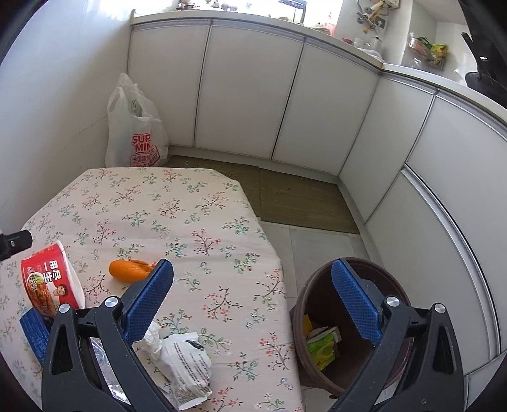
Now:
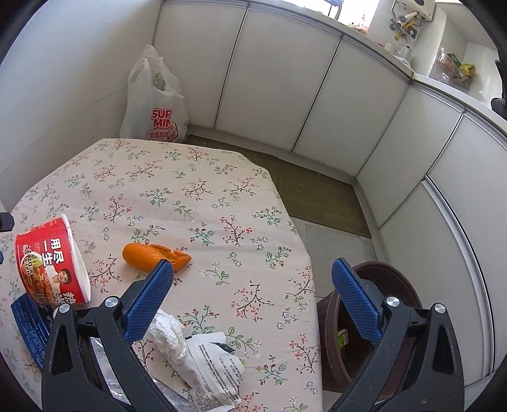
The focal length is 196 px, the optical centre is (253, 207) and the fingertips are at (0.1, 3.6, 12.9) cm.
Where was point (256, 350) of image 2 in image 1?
[227, 347]
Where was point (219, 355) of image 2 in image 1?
[189, 351]
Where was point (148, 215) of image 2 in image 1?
[130, 235]
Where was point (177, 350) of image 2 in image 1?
[153, 346]
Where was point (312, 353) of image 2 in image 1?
[284, 350]
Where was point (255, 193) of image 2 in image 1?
[225, 206]
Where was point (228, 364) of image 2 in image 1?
[198, 359]
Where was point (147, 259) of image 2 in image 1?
[129, 273]
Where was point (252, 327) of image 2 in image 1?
[223, 327]
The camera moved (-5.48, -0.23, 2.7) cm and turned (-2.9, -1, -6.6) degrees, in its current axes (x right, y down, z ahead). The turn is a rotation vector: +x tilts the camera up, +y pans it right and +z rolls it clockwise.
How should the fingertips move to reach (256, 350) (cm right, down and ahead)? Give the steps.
Match in image 1: (227, 347)
Lens distortion: too large to triangulate
Depth by eye ≈ 19.0 cm
Right of the camera ≈ 0.4 cm
Down from the camera ≈ 17.2 cm
From the fingertips = (right, down, depth) − fingertips = (0.4, 17.2, 19.0) − (0.1, 3.6, 12.9) = (0.3, 13.6, 6.1) cm
If I closed now, would that point be between the fingertips? no
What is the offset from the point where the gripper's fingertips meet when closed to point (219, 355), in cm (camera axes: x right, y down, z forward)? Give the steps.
Match in image 1: (189, 351)
Lens distortion: too large to triangulate
Depth by eye ≈ 15.7 cm
Right of the camera ≈ -3.5 cm
Down from the camera ≈ 15.2 cm
From the fingertips = (right, down, depth) − fingertips = (-3.5, 15.2, 15.7) − (0.1, 3.6, 12.9) = (-3.6, 11.6, 2.8) cm
If I closed now, would that point be between the fingertips? no
